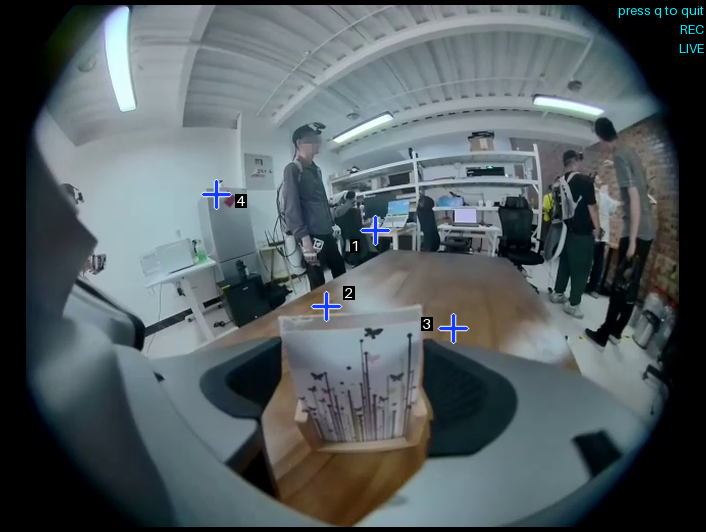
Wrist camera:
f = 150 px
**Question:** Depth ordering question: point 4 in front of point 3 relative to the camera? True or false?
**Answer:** False.

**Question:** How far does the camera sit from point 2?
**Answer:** From the viewpoint of this photo, point 2 is 0.37 metres away.

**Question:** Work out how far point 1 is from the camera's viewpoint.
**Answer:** Relative to the camera, point 1 sits at a depth of 1.90 metres.

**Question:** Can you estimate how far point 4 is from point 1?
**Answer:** Straight-line distance, point 1 to point 4: 1.93 metres.

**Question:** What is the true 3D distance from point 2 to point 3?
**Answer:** The actual distance between point 2 and point 3 is close to 0.28 metres.

